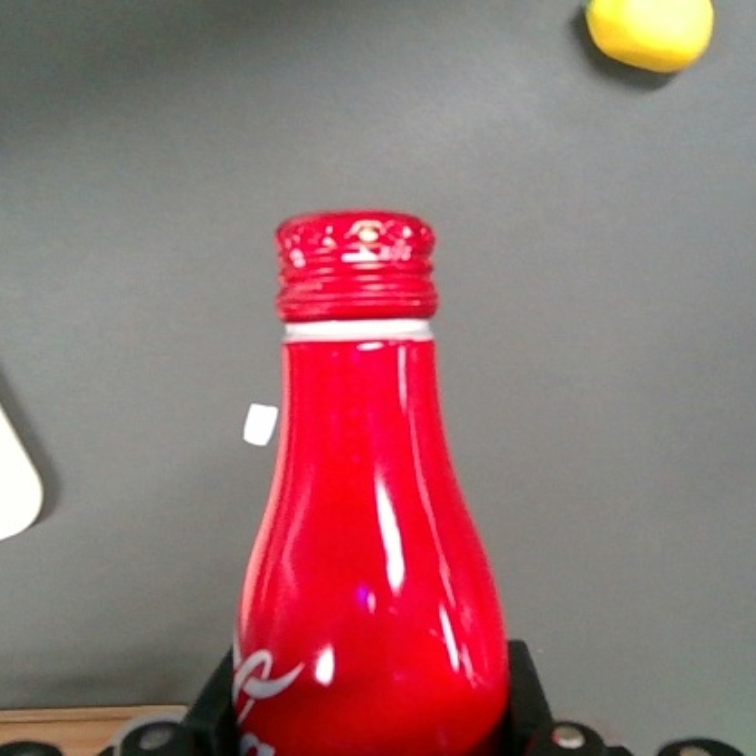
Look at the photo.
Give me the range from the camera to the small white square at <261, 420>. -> 19.7 in.
